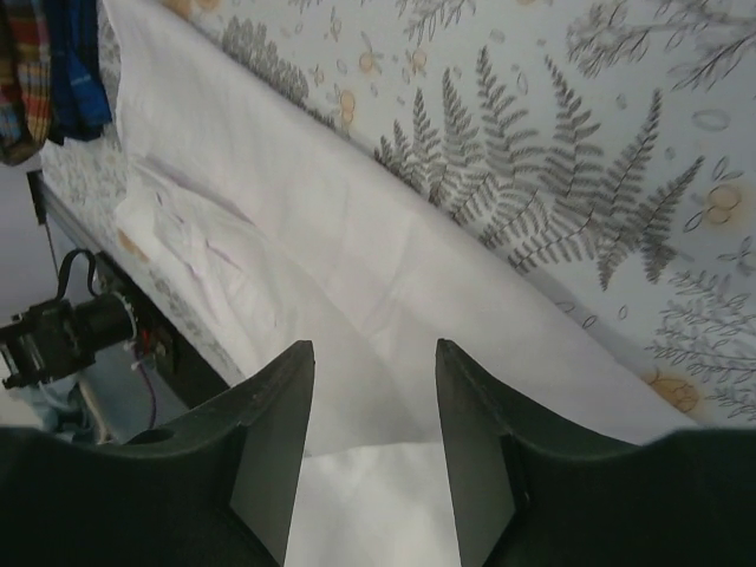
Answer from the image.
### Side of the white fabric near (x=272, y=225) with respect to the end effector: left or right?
Left

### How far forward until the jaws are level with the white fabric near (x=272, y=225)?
157 mm

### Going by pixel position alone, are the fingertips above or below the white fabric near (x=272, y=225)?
Below

